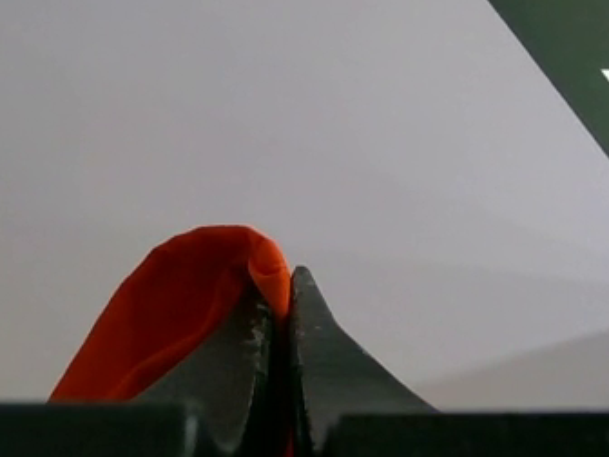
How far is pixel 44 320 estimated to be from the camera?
739 millimetres

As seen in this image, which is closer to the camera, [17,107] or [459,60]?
[17,107]

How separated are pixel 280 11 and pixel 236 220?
0.227m

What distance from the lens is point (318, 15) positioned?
2.414ft

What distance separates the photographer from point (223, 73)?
72.3 centimetres

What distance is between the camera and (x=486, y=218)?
0.881 metres

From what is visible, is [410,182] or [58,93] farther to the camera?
[410,182]

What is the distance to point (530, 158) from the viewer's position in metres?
0.876

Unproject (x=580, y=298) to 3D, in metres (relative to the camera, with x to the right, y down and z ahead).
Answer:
(0.373, 0.093, 0.966)

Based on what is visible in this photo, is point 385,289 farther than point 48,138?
Yes

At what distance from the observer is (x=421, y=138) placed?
32.26 inches

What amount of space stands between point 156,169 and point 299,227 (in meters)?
0.176

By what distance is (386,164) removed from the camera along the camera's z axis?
32.09 inches

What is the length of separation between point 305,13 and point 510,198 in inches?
13.83

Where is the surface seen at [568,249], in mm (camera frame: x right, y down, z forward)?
(346, 25, 936)

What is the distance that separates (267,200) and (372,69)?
0.185m

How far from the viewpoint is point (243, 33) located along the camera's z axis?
71.7cm
